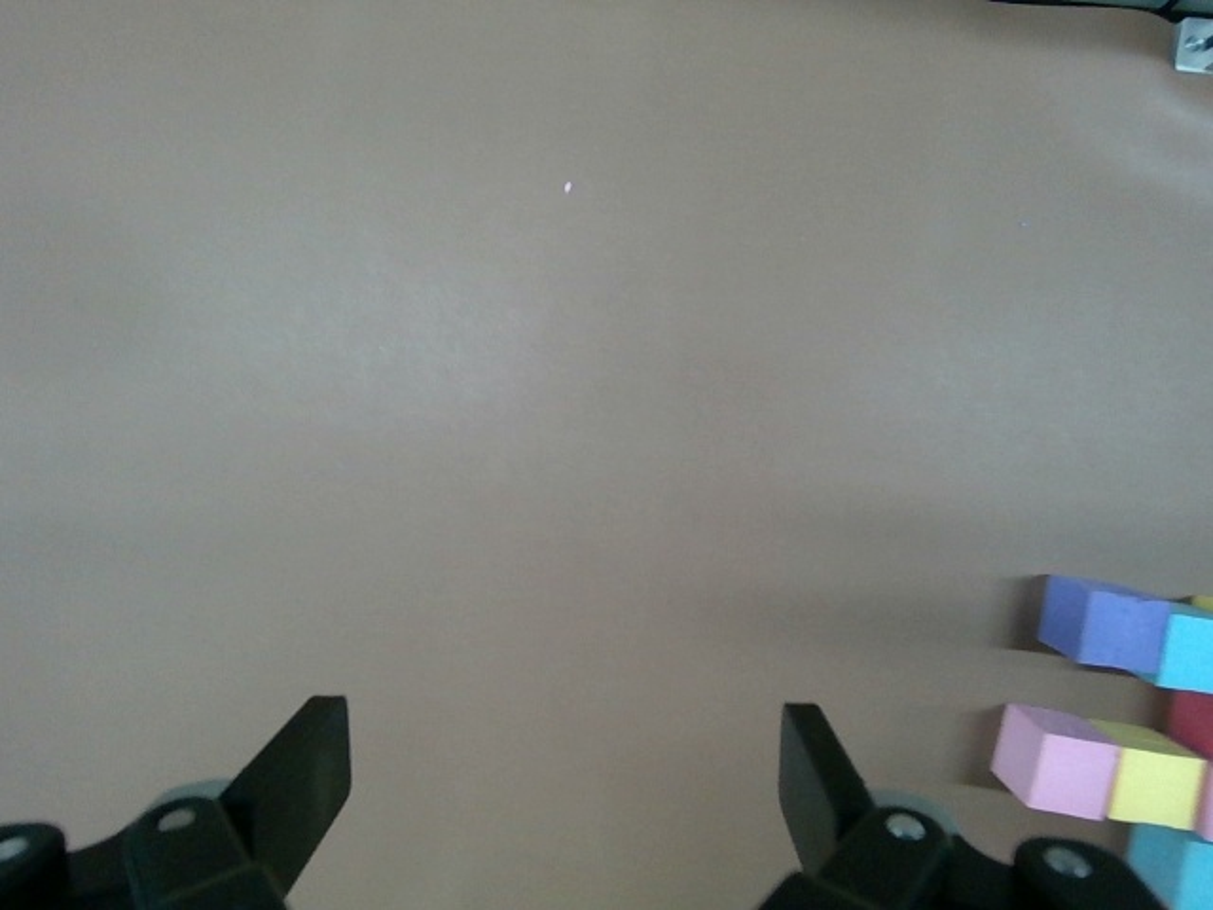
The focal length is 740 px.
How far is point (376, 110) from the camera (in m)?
0.61
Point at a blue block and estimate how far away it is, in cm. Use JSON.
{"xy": [1172, 861], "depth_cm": 59.4}
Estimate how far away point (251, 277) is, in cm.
62.3
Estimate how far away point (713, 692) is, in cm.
63.9
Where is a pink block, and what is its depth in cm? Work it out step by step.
Position in the image: (1054, 759)
Opposite edges: (1044, 810), (1066, 714)
Apparent size = √((1066 - 1044)² + (810 - 714)²) = 98 px
Real size ≈ 8.2 cm
Depth = focal length · real size / apparent size = 740 · 8.2 / 98 = 61.9 cm
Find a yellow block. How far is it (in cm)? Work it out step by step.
Position in the image: (1160, 776)
Opposite edges: (1139, 821), (1151, 731)
Apparent size = √((1151 - 1139)² + (821 - 731)²) = 91 px
Real size ≈ 7.4 cm
Depth = focal length · real size / apparent size = 740 · 7.4 / 91 = 60.2 cm
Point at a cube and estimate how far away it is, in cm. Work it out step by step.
Position in the image: (1102, 624)
Opposite edges: (1095, 664), (1111, 586)
Apparent size = √((1111 - 1095)² + (664 - 586)²) = 80 px
Real size ≈ 6.3 cm
Depth = focal length · real size / apparent size = 740 · 6.3 / 80 = 58.3 cm
